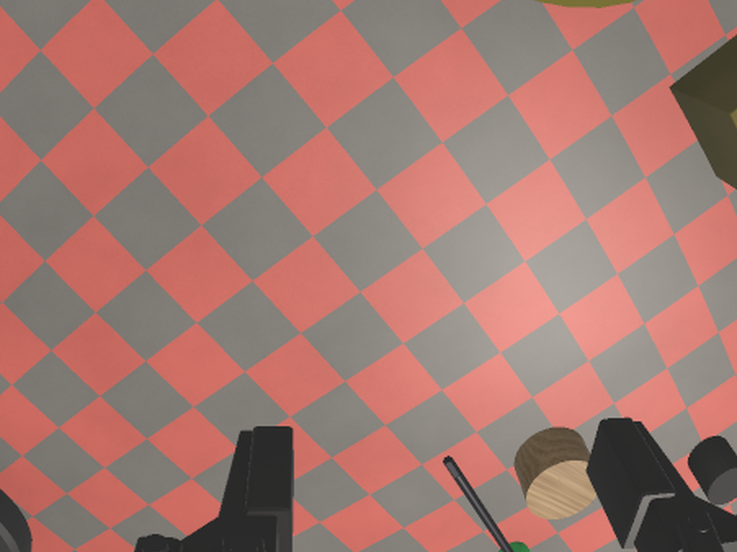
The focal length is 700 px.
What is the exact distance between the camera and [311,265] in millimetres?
258

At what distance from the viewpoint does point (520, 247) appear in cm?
26.2

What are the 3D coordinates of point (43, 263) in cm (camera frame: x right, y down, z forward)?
(-12.5, -0.6, 24.8)

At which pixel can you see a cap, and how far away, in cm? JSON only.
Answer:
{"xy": [718, 469], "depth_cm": 29.5}

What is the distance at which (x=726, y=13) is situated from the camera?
0.746ft

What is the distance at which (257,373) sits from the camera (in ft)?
0.908

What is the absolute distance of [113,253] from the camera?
250mm

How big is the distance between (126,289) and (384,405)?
11.6 centimetres

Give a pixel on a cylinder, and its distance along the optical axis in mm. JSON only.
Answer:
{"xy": [554, 472], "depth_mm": 282}

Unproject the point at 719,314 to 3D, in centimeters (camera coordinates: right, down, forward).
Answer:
(15.7, 1.5, 28.3)

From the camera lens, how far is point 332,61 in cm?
22.7

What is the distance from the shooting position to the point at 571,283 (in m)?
0.270

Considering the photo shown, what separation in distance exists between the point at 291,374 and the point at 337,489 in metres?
0.066

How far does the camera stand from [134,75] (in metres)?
0.223
